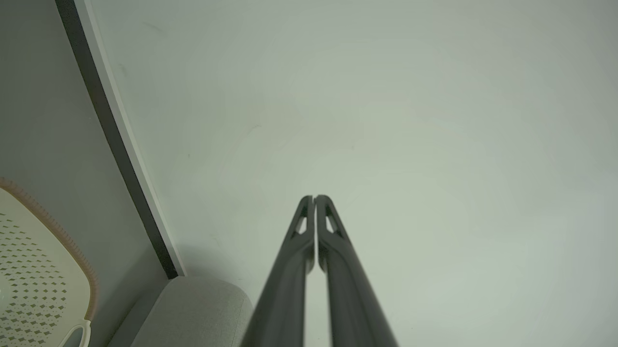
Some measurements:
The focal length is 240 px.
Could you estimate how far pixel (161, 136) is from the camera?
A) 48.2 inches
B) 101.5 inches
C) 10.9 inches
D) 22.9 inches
D
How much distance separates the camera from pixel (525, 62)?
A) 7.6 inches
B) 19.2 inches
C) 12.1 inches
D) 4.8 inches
B
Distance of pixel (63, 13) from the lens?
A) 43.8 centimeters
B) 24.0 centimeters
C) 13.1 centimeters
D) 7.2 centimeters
A
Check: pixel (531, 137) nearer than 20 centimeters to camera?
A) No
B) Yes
A
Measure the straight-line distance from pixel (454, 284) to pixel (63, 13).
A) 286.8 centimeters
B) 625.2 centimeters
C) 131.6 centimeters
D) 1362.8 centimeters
C
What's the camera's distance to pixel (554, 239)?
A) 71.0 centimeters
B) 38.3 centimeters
A
